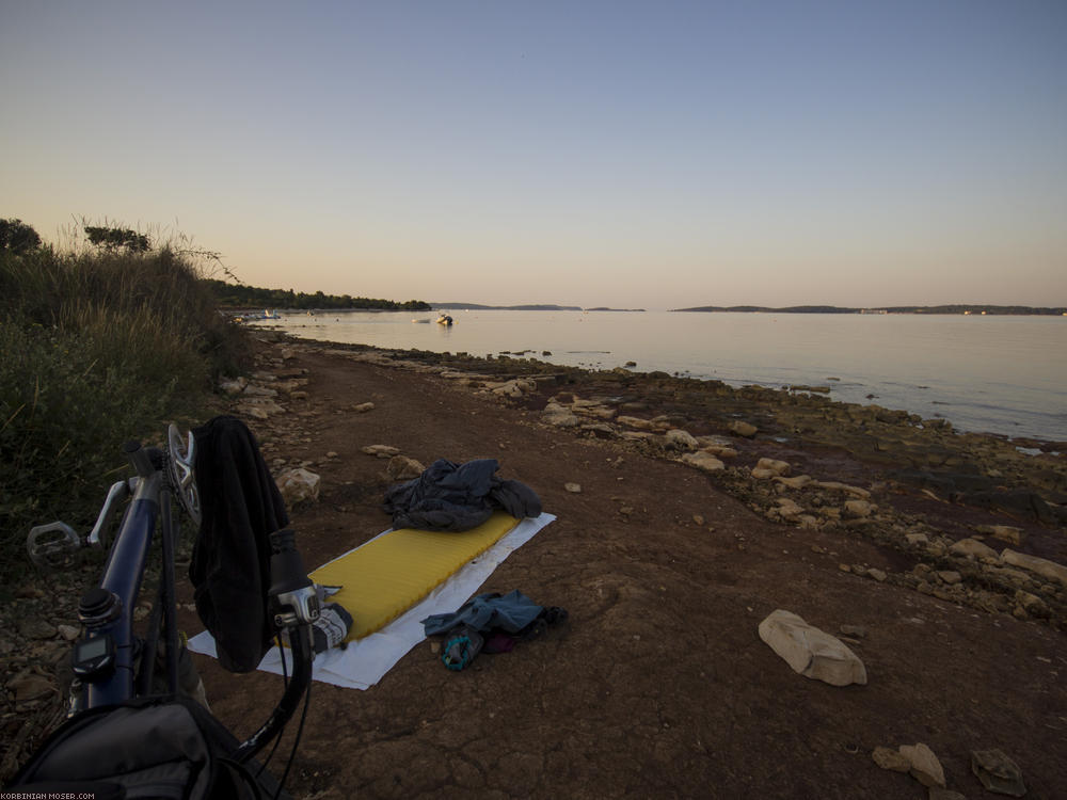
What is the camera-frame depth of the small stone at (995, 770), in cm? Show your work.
Edges: (972, 773), (1022, 773)
Real size across the line of sight ≈ 26.3 cm
Apparent size = 1022 - 972 = 50 px
Focal length ≈ 510 px
Distance from the camera = focal length * real size / apparent size = 510 * 26.3 / 50 = 268.3 cm
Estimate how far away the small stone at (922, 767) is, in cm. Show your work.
Edges: (914, 744), (940, 786)
Real size across the line of sight ≈ 26.7 cm
Apparent size = sqrt((940 - 914)^2 + (786 - 744)^2) = 49 px
Distance from the camera = focal length * real size / apparent size = 510 * 26.7 / 49 = 277.9 cm
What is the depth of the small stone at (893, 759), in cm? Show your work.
Edges: (871, 756), (909, 763)
Real size across the line of sight ≈ 21.4 cm
Apparent size = sqrt((909 - 871)^2 + (763 - 756)^2) = 39 px
Distance from the camera = focal length * real size / apparent size = 510 * 21.4 / 39 = 279.8 cm
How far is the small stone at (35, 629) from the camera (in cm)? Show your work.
Edges: (17, 629), (56, 629)
Real size across the line of sight ≈ 23.2 cm
Apparent size = 56 - 17 = 39 px
Distance from the camera = focal length * real size / apparent size = 510 * 23.2 / 39 = 303.4 cm
